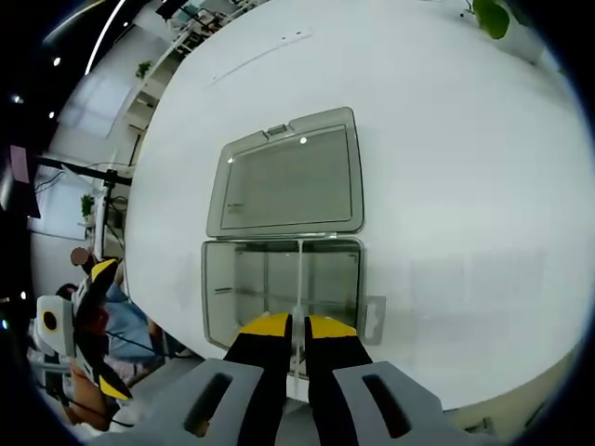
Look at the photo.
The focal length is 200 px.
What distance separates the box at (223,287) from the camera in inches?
8.2 inches.
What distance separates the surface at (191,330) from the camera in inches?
10.4 inches.
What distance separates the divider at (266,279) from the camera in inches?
8.0 inches.
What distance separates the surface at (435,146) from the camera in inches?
5.5 inches.
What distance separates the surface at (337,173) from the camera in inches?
6.1 inches.
